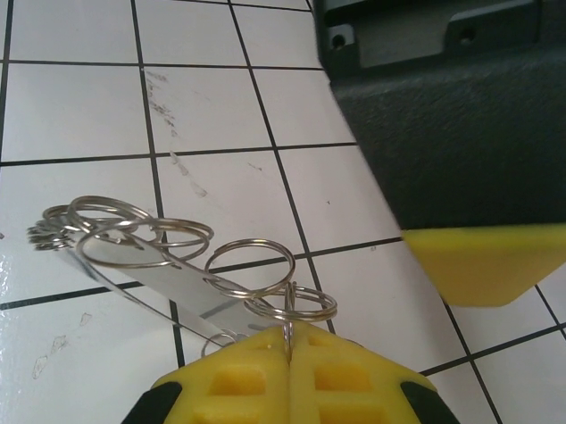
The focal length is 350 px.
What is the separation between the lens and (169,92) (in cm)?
30.5

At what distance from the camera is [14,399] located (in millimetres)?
179

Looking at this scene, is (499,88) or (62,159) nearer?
(499,88)

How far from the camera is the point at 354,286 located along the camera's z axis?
0.261 m

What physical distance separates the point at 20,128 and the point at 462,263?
0.975 ft

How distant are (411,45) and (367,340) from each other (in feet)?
0.698

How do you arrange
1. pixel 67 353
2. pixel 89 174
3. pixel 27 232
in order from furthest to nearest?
pixel 89 174, pixel 27 232, pixel 67 353

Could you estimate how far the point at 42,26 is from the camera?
0.994 feet

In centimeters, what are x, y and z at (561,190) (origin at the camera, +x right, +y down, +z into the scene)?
(5.2, -0.4, 6.5)

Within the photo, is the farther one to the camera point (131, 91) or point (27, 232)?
point (131, 91)

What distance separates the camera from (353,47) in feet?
0.257

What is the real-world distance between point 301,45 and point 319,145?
0.138 meters

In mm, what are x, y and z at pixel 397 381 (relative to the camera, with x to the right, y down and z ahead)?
(21, 30, 63)

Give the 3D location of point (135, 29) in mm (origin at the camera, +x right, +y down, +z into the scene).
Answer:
(-140, -173, 331)

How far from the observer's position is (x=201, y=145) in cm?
28.6

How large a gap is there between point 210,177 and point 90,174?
0.276ft

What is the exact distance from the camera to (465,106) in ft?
0.217

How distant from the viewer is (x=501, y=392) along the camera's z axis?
0.250 m

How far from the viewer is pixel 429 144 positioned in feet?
0.231

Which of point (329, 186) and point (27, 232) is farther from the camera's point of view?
point (329, 186)

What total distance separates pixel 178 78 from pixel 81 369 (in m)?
0.242

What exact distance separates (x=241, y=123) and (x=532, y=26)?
26.1 centimetres

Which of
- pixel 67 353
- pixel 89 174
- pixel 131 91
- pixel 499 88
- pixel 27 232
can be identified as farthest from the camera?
pixel 131 91
